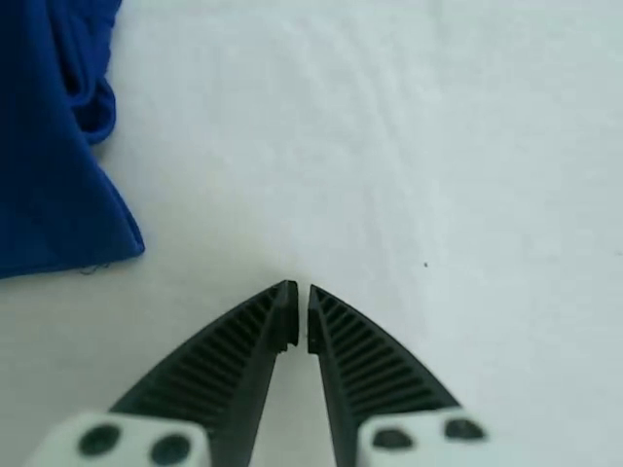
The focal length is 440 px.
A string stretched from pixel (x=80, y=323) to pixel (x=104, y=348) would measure 1.0 centimeters.
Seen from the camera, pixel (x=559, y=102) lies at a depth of 12.1 centimeters.
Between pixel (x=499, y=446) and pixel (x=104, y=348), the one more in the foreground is pixel (x=499, y=446).
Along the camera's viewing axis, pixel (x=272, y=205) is 12.3 centimeters out.
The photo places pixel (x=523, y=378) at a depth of 12.9 centimeters.
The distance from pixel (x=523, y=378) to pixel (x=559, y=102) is 7.9 centimeters.
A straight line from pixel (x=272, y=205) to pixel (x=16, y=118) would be 7.0 centimeters long.
